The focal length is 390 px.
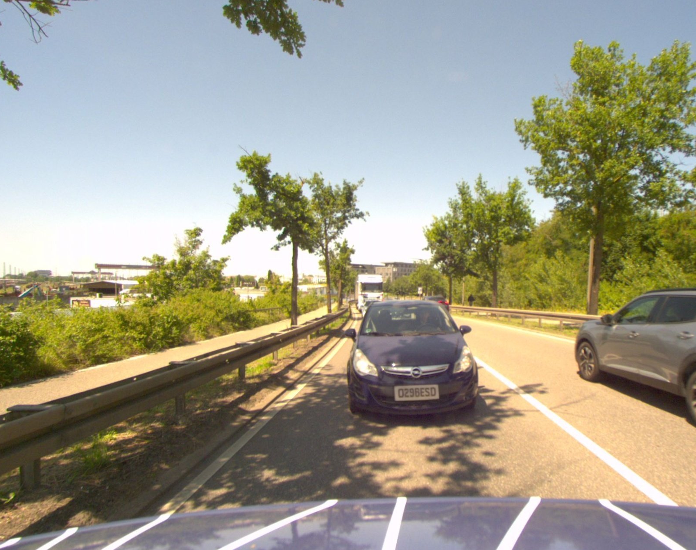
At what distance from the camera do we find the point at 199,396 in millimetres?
4932

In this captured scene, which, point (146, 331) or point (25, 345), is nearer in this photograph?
point (25, 345)

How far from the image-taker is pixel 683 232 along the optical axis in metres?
25.2

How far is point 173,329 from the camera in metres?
12.4

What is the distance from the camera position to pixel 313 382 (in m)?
7.87

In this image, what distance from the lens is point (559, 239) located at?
37.2 meters

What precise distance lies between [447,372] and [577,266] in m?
32.7

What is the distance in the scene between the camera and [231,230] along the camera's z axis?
41.9 ft

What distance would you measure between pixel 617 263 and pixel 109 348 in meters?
37.5

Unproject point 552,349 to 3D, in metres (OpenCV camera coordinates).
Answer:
(5.92, 2.13, 10.50)

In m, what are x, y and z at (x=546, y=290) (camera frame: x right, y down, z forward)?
(17.53, 1.34, 32.47)

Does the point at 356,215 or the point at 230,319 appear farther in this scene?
the point at 356,215

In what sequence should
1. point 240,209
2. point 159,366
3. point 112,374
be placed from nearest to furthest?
point 112,374 → point 159,366 → point 240,209

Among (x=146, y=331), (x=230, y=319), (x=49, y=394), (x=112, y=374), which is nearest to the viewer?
(x=49, y=394)

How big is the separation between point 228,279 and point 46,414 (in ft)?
52.2

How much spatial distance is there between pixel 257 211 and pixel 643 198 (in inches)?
579

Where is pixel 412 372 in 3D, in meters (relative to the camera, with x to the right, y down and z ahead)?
(0.76, 1.11, 4.41)

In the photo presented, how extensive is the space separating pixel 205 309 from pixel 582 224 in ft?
46.8

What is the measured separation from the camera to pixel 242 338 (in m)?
15.5

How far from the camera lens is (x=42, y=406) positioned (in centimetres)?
638

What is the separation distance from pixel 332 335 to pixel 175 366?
6807 mm

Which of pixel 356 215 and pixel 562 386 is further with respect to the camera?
pixel 356 215

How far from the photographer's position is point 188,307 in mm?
15323
